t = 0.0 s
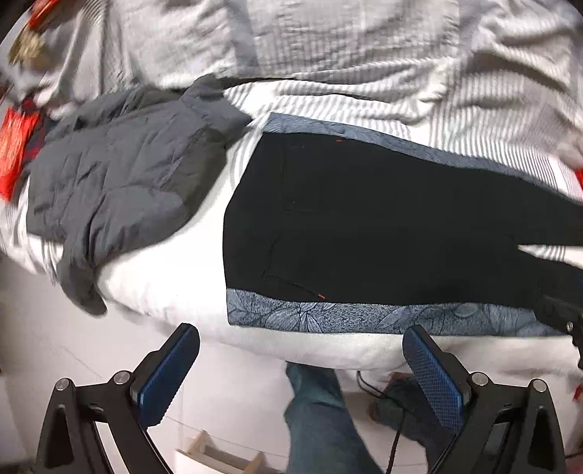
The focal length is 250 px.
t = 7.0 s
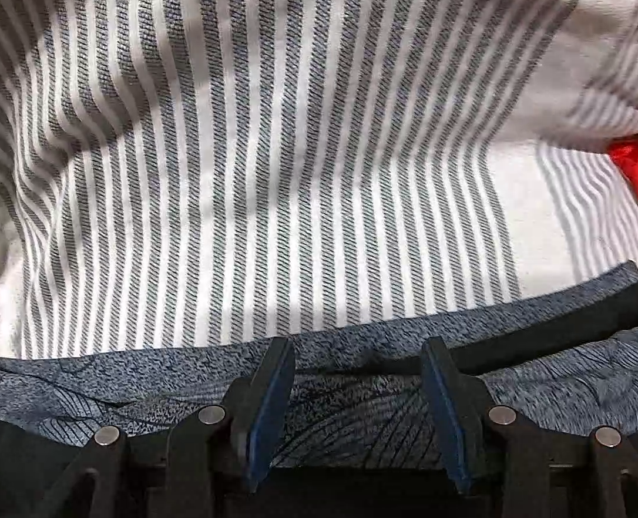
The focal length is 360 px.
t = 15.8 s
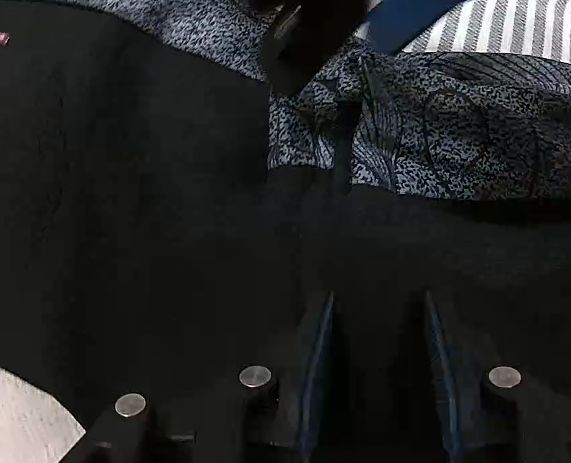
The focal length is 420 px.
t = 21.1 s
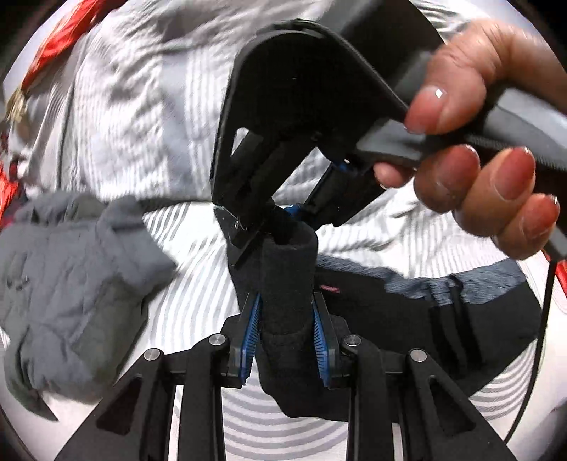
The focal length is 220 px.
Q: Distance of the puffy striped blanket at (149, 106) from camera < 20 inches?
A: Yes.
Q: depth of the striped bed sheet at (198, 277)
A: 10.9 inches.
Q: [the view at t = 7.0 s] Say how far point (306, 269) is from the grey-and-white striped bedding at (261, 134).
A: 3.1 inches.
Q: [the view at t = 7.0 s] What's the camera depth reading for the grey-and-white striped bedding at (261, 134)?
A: 7.3 inches.
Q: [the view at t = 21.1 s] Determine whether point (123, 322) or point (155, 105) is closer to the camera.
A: Point (123, 322).
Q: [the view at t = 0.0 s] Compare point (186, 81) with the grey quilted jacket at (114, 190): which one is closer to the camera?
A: The grey quilted jacket at (114, 190).
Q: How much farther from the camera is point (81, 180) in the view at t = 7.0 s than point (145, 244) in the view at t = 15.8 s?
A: 1.0 inches.
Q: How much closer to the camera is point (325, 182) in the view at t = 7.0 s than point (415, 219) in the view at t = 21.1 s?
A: 4.9 inches.
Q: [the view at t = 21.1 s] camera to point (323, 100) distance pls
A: 2.6 inches.
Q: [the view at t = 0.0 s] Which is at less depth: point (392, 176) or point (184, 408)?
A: Point (392, 176).
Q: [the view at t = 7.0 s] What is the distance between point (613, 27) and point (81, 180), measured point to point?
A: 14.1 inches.
